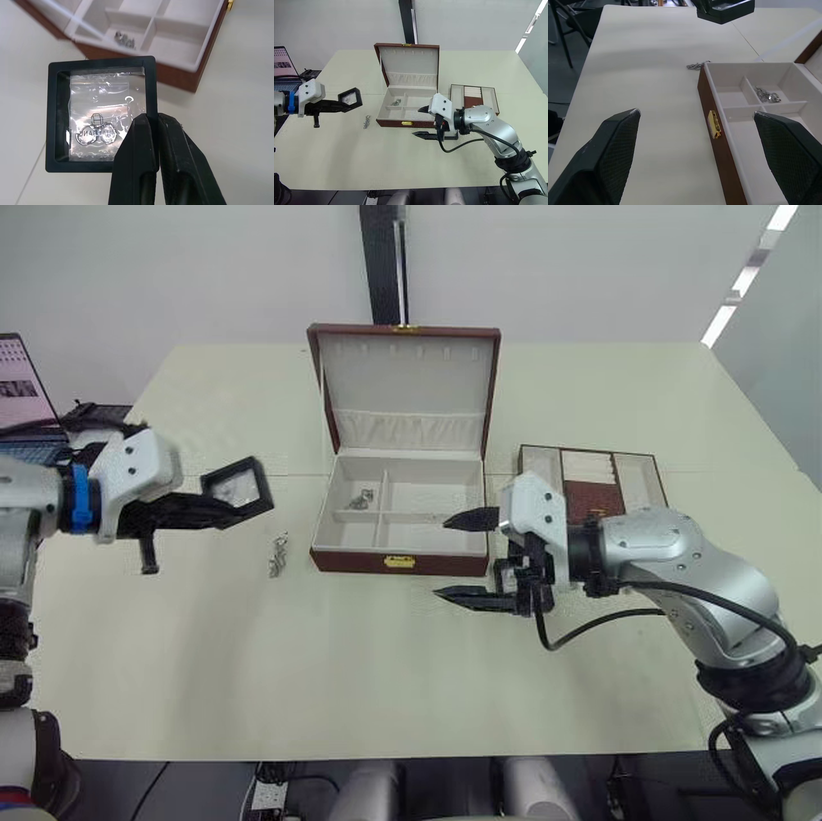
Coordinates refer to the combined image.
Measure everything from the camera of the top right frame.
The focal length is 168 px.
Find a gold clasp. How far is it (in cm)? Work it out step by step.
Position in the image: (714, 124)
Edges: (709, 110), (717, 138)
Apparent span = √((717 - 709)² + (138 - 110)²) = 29 px
Real span ≈ 3.8 cm
Depth = focal length · real span / apparent span = 168 · 3.8 / 29 = 22.0 cm
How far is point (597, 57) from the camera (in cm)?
35.7
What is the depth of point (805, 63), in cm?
29.3
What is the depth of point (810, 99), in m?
0.260
